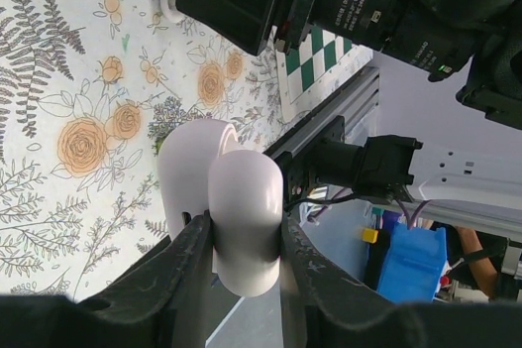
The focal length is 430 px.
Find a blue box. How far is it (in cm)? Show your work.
Location: (416, 258)
Opposite edges: (386, 256), (441, 272)
Apparent size = √((441 - 386)² + (272 - 256)²) = 57 px
Actual size ≈ 11.9 cm
Distance = focal length · actual size / apparent size = 430 · 11.9 / 57 = 89.8 cm
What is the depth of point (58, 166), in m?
0.277
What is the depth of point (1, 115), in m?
0.240
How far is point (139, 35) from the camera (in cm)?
31.4
